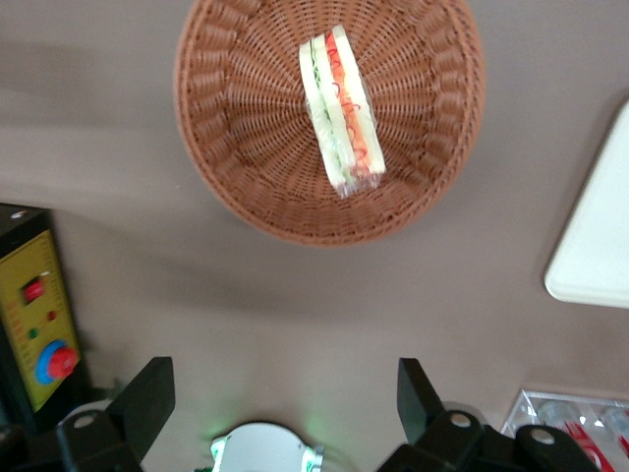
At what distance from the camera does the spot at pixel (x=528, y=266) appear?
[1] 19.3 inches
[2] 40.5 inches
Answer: [1] 19.3 inches
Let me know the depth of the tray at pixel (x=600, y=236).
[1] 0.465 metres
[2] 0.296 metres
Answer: [1] 0.465 metres
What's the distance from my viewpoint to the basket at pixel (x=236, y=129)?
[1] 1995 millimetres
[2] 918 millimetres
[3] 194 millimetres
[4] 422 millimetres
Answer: [4] 422 millimetres
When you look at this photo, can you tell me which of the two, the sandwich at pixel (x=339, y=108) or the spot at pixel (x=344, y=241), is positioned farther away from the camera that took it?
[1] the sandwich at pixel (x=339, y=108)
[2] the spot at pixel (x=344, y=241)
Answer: [2] the spot at pixel (x=344, y=241)
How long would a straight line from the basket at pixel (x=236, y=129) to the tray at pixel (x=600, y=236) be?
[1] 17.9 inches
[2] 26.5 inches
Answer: [1] 17.9 inches
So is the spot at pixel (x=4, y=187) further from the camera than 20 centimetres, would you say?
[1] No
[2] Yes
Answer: [2] Yes
